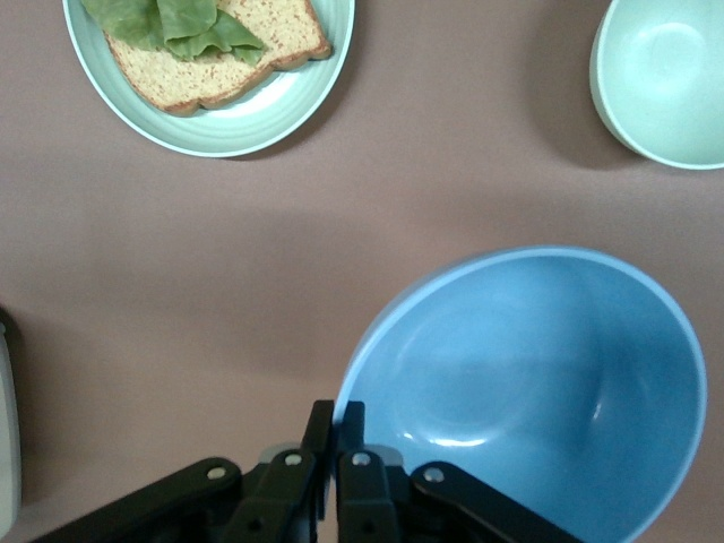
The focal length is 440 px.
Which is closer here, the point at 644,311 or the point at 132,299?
the point at 644,311

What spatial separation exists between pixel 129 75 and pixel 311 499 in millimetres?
318

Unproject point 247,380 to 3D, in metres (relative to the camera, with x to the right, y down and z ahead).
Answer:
(-0.104, 0.092, 0.384)

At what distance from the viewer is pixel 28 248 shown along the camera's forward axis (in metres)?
0.37

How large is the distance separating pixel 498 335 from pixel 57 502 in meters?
0.48

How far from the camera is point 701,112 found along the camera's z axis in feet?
0.96

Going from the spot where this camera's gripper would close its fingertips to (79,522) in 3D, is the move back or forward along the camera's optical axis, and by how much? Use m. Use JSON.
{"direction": "back", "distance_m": 0.072}

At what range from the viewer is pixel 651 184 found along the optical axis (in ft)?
1.04

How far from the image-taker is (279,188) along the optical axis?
0.34 metres

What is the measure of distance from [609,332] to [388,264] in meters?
0.19

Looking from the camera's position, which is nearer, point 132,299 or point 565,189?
point 565,189

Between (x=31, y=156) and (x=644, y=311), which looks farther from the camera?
(x=31, y=156)

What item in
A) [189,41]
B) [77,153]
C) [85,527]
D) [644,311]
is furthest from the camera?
[77,153]

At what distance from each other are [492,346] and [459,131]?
0.19m

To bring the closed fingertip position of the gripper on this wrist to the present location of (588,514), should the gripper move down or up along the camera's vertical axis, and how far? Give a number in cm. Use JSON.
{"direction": "down", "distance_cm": 3.4}

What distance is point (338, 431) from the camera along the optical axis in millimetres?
141

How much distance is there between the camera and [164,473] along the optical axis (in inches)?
16.37

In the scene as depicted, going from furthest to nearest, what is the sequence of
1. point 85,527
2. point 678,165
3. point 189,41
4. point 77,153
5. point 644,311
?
point 77,153 → point 189,41 → point 678,165 → point 644,311 → point 85,527

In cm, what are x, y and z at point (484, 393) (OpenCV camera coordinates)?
(5.4, 5.3, 19.9)

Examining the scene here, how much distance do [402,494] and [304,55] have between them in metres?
0.28

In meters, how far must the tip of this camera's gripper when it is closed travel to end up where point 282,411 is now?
0.24

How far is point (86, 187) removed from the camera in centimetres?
35.4

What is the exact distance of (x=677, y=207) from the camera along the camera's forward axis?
32.1 centimetres

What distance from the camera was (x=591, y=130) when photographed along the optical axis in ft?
1.03

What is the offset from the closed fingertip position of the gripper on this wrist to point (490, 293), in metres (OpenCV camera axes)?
(0.062, -0.055, 0.018)

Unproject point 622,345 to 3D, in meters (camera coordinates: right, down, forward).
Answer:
(0.103, 0.028, 0.174)

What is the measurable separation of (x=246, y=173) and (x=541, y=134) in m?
0.22
